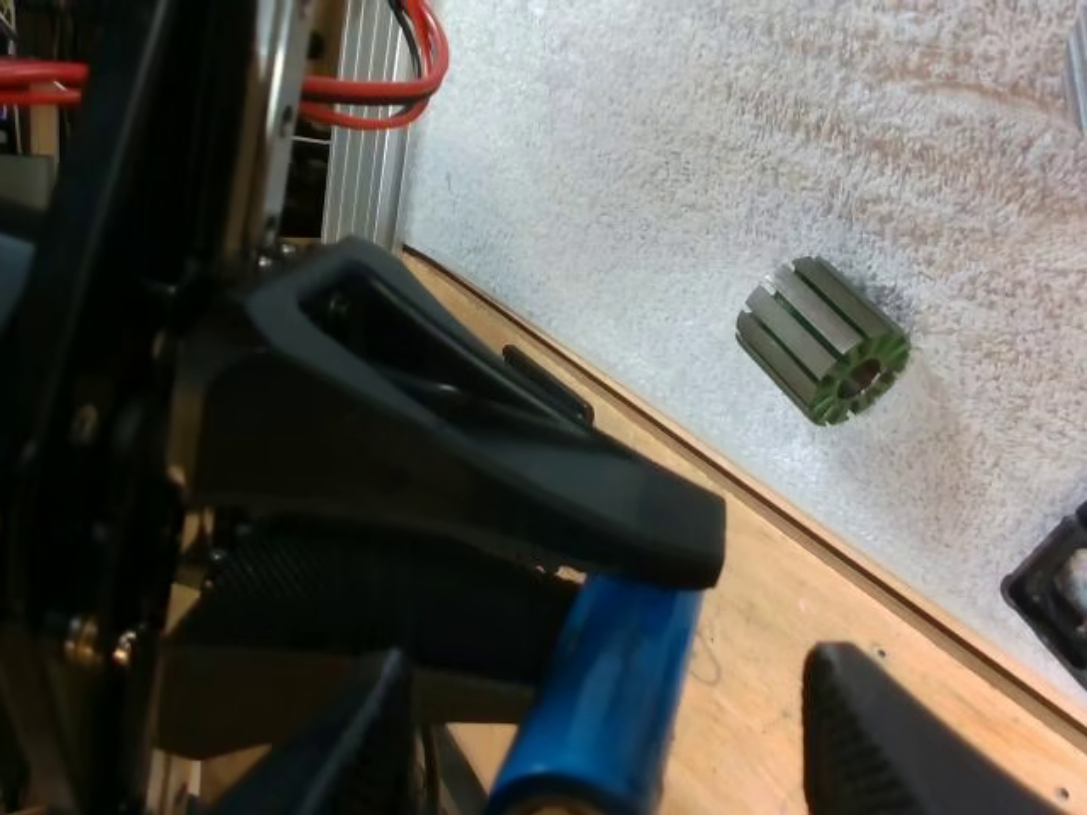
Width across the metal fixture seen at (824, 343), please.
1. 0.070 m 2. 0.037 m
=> 2. 0.037 m
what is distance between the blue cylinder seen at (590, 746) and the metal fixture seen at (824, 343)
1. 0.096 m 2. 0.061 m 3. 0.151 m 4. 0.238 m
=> 4. 0.238 m
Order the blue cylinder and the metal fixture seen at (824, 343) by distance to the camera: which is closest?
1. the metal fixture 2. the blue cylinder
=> 2. the blue cylinder
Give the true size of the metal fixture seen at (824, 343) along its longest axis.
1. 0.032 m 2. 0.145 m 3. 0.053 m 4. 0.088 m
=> 3. 0.053 m
